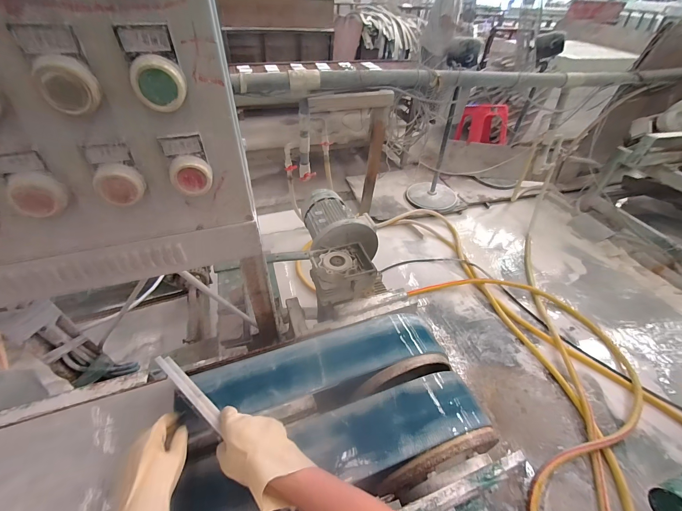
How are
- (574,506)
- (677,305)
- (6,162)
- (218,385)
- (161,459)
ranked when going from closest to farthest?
1. (6,162)
2. (161,459)
3. (218,385)
4. (574,506)
5. (677,305)

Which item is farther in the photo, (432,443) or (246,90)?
(246,90)

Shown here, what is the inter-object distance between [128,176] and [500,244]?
2743 millimetres

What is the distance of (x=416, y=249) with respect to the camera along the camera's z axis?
2.24 metres

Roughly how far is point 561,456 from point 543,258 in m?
1.34

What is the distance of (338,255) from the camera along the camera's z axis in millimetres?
754

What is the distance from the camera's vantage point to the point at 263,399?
57.0 cm

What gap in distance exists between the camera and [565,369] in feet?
4.78

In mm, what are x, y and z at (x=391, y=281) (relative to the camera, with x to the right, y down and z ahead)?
(362, 190, 2127)

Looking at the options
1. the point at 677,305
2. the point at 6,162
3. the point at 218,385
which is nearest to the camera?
the point at 6,162

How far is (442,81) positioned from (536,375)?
5.347 ft

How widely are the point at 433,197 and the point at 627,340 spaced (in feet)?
4.94

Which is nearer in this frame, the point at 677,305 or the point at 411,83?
the point at 411,83

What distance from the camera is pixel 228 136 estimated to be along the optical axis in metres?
0.24

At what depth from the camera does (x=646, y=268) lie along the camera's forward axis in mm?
1996

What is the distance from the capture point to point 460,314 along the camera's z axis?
1704 millimetres

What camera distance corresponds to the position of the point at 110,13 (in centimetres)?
17.1

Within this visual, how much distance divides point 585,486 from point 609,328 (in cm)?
94.6

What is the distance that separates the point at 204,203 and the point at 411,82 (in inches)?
66.06

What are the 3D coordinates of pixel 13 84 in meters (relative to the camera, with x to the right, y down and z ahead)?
(-0.194, -0.101, 0.175)

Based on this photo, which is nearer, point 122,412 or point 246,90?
point 122,412

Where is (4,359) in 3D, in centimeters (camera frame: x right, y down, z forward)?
(-145.7, 44.9, 128.6)

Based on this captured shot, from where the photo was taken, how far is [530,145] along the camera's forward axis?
2.18m
